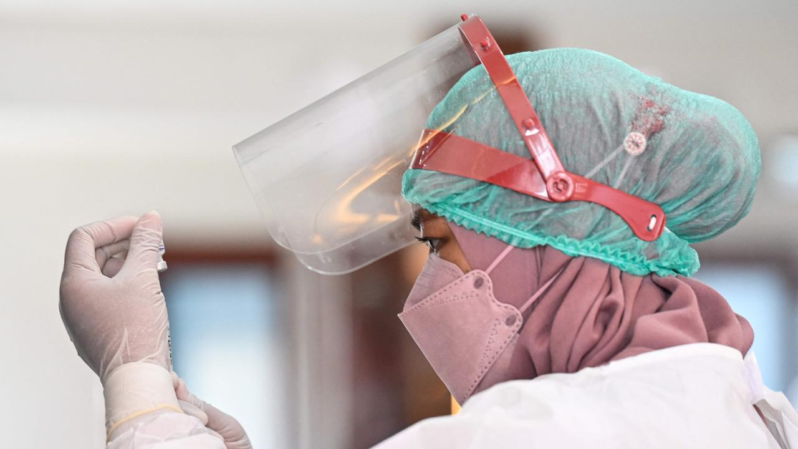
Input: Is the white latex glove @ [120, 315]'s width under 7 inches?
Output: Yes.
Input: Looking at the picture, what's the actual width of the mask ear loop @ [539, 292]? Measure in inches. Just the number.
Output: 0.2
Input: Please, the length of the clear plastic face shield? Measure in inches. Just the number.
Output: 13.5
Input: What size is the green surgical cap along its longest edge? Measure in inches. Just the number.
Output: 10.2
